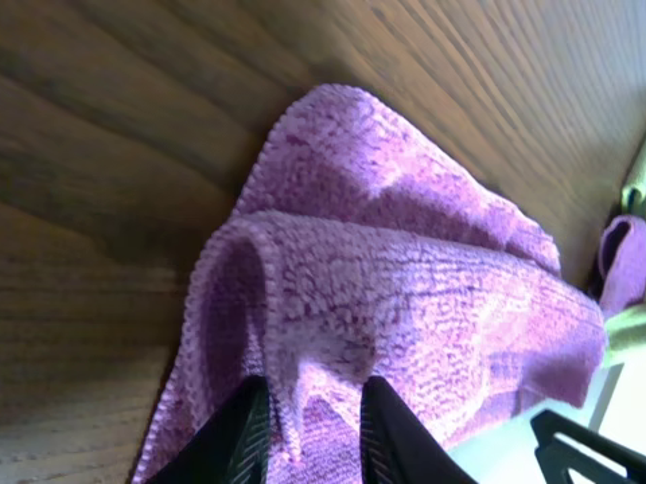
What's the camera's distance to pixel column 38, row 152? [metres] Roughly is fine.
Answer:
0.07 m
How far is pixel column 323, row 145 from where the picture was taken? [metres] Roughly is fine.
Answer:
0.11 m
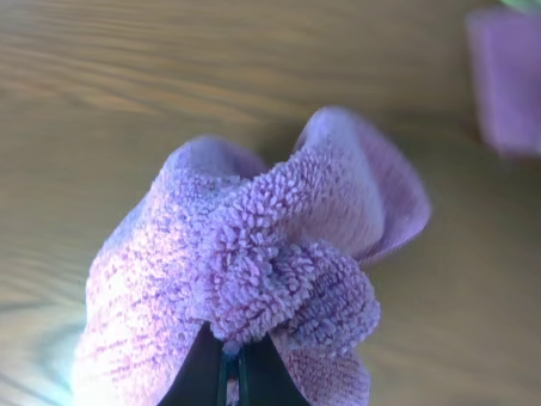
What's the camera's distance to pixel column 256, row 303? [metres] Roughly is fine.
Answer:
0.08 m
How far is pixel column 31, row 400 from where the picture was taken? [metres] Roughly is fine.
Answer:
0.30 m
